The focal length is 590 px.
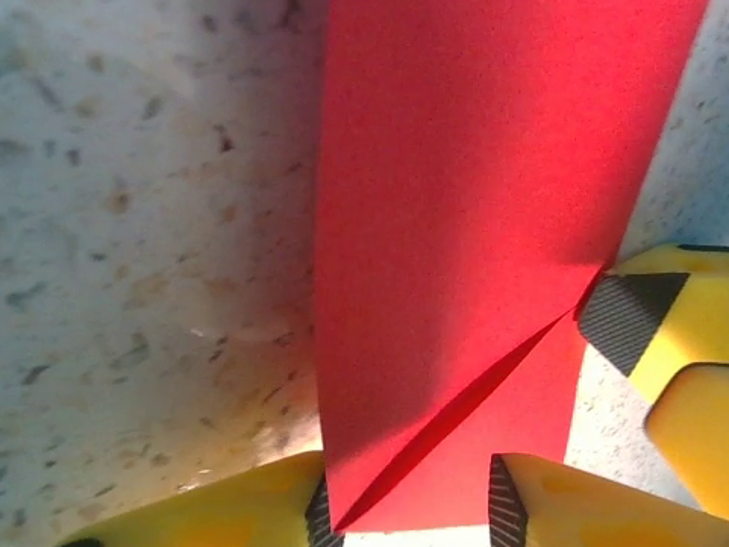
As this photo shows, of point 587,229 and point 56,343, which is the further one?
point 587,229

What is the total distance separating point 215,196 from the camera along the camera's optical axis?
6.8cm

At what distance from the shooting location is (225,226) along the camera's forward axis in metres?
0.07

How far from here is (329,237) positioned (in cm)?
7.9

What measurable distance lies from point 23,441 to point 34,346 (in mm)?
13

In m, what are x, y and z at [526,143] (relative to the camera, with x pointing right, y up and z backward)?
(0.026, 0.021, -0.093)

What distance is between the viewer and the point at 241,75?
6.3cm

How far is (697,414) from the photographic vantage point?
0.09 metres

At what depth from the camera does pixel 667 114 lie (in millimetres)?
118

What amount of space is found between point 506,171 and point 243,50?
48mm

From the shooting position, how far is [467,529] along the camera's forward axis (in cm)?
17.0

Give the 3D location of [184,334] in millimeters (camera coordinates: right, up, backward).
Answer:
(-22, -7, -75)

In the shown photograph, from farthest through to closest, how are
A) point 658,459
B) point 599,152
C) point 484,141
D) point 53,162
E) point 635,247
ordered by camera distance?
point 658,459
point 635,247
point 599,152
point 484,141
point 53,162

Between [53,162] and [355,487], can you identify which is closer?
[53,162]

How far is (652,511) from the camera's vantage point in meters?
0.07

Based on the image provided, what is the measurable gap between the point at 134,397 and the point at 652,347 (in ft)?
0.37

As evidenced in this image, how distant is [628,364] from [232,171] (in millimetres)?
110

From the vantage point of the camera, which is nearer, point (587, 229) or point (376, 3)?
point (376, 3)

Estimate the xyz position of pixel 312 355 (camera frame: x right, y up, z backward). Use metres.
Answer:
(-0.008, -0.012, -0.091)

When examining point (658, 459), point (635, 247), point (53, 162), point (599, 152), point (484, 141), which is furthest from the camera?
point (658, 459)

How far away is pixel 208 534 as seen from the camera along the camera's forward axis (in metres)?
0.07

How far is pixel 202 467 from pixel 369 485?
0.03 meters
